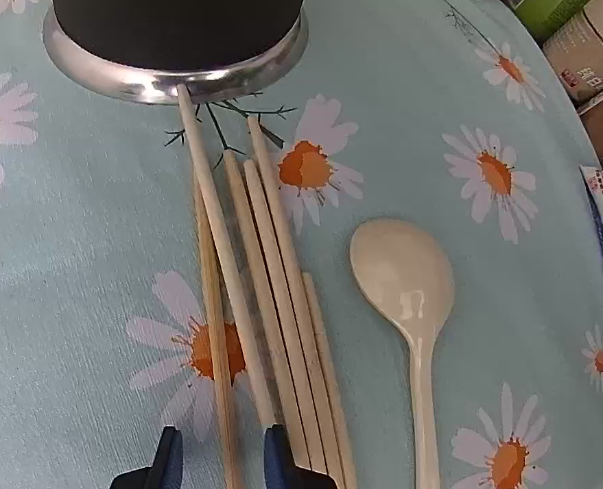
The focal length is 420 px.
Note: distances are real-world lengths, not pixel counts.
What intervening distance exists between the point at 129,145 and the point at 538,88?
252mm

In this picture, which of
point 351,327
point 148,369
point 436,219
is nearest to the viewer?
point 148,369

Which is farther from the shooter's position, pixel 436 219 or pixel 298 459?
pixel 436 219

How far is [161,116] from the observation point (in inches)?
5.94

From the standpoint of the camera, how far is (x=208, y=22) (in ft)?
0.43

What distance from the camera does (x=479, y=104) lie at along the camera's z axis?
0.21 meters

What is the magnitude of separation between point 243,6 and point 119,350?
0.12 meters

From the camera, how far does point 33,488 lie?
0.316 ft

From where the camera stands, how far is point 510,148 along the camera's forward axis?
0.676 ft

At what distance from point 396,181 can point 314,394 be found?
0.09 metres

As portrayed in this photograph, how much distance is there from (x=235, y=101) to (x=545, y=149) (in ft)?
0.58

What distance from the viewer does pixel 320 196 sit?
0.16 metres

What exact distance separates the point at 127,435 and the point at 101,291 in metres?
0.05

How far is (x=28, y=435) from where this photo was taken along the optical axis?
0.334 feet

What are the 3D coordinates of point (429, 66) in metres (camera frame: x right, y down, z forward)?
(0.070, -0.097, 0.207)

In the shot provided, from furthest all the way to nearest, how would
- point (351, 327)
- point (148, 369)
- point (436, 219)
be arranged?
point (436, 219) > point (351, 327) > point (148, 369)

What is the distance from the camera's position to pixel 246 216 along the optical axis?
0.14m

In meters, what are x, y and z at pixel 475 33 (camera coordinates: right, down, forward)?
(0.116, -0.141, 0.237)

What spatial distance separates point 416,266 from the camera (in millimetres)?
151

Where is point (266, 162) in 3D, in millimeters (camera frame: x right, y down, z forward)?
(-12, -30, 152)

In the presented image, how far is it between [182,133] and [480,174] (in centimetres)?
13.4

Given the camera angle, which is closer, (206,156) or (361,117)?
(206,156)

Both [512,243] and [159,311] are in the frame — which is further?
[512,243]
